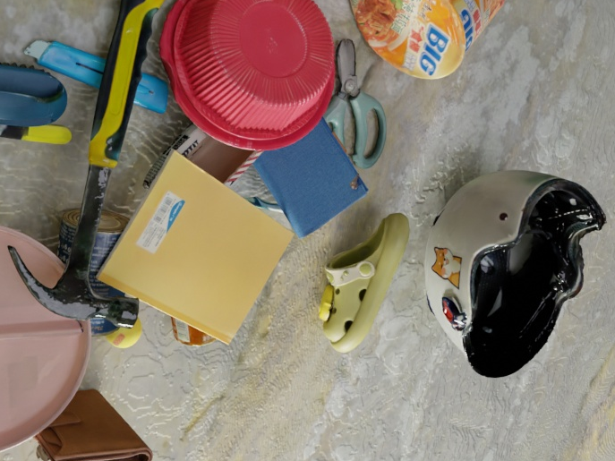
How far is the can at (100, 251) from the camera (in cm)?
82.3
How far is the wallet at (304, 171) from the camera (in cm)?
92.7
